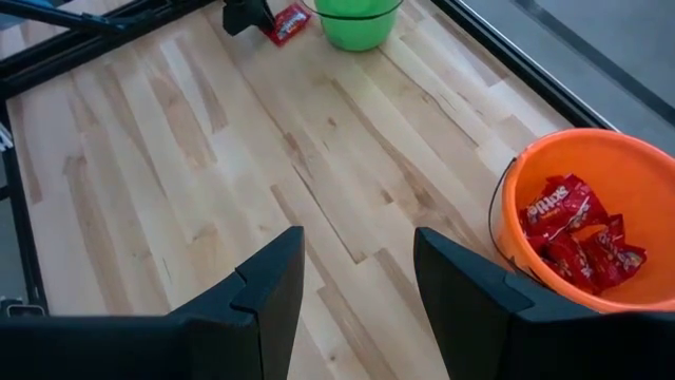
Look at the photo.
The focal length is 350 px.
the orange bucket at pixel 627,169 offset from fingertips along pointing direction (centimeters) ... 22
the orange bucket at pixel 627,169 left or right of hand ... right
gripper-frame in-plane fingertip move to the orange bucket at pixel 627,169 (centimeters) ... right by 27 and down by 4
